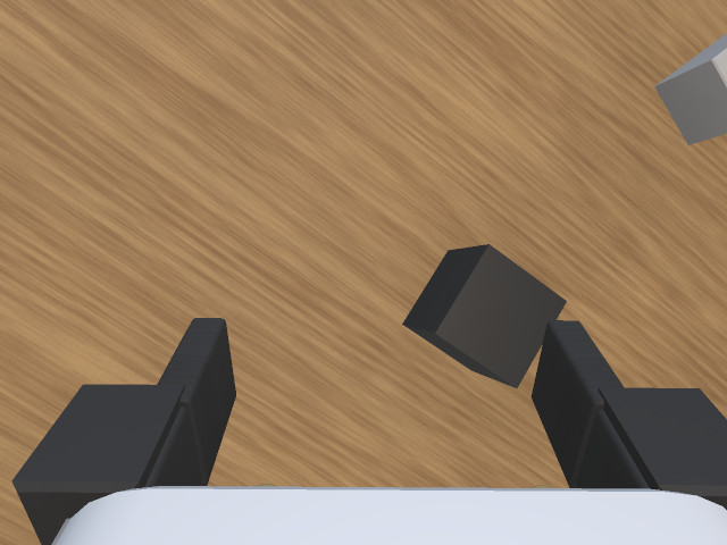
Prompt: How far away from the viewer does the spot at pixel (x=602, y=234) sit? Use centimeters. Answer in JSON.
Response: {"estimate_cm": 17.4}

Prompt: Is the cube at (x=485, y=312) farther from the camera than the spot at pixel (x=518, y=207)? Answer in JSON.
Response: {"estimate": false}

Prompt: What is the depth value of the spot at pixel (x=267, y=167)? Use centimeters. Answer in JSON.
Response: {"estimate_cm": 14.8}

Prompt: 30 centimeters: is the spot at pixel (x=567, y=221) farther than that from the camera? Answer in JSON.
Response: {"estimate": false}

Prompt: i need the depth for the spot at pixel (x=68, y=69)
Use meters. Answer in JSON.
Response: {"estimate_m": 0.136}

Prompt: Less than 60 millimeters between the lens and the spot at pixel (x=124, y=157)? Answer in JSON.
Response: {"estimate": false}

